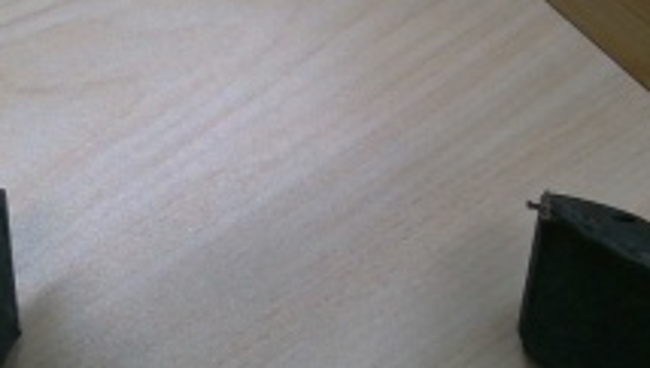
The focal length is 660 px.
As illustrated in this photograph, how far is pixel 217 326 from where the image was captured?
100 mm

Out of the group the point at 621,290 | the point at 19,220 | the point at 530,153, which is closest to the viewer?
the point at 621,290

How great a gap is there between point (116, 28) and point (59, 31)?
0.45 inches

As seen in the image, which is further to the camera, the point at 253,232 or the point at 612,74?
the point at 612,74

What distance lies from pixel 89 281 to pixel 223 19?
0.060 meters

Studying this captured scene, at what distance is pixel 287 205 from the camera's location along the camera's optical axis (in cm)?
11.3

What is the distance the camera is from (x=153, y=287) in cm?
10.2

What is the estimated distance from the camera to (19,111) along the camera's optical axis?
11.4 centimetres

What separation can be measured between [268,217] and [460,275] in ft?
0.106

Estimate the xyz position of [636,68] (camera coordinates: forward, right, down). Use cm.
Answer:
(13.5, 5.7, -2.1)

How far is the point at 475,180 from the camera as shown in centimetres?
12.0

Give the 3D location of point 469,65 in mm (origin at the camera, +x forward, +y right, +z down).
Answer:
(133, 27, -23)

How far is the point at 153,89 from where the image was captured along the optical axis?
12.1 centimetres

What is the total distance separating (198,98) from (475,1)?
61 mm

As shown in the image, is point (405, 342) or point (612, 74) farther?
point (612, 74)

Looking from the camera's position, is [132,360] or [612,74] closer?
[132,360]

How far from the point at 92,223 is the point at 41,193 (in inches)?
0.43

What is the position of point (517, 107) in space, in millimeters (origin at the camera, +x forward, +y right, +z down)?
(130, 35, -14)

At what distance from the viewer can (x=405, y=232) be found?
0.372 ft

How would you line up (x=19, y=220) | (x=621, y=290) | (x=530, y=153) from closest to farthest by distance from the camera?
(x=621, y=290) < (x=19, y=220) < (x=530, y=153)

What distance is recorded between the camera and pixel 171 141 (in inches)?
4.55

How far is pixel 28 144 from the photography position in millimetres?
111

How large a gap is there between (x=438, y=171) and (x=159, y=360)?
0.058m
